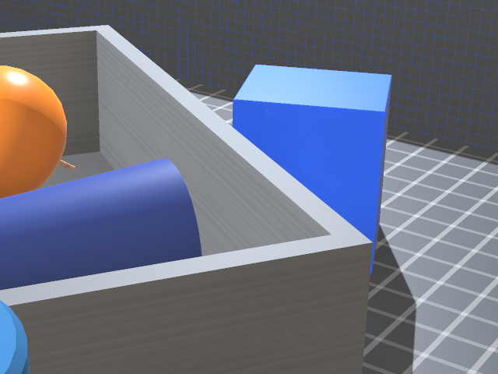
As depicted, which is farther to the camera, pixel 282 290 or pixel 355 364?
pixel 355 364

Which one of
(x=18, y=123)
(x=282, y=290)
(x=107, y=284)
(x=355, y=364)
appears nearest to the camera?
(x=107, y=284)

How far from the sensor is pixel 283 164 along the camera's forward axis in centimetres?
45.8

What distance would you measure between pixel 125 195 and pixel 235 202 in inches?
1.87

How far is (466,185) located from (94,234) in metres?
0.268

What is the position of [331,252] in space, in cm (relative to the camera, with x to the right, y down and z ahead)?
(2.6, 2.1, 32.4)

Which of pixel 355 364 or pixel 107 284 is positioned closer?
pixel 107 284

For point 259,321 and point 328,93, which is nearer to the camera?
point 259,321

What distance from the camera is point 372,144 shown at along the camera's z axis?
1.466 ft

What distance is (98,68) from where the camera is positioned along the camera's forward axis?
57.6cm

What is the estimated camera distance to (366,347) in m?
0.412

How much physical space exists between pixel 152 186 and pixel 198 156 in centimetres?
5.6

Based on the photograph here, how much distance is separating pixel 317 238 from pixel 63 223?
100 millimetres

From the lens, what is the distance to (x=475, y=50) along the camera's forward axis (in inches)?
29.00

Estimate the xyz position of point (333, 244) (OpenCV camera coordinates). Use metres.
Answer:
(0.027, 0.018, 0.327)

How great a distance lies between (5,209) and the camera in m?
0.377

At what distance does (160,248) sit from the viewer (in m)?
0.381

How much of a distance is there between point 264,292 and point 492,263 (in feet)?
0.653

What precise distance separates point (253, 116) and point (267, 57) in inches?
15.57

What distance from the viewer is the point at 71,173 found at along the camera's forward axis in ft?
1.856

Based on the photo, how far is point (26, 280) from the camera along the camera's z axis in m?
0.368

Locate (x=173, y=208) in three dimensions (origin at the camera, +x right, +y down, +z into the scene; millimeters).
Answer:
(-28, 8, 385)

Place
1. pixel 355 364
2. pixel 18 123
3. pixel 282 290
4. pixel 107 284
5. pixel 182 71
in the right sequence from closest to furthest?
pixel 107 284
pixel 282 290
pixel 355 364
pixel 18 123
pixel 182 71
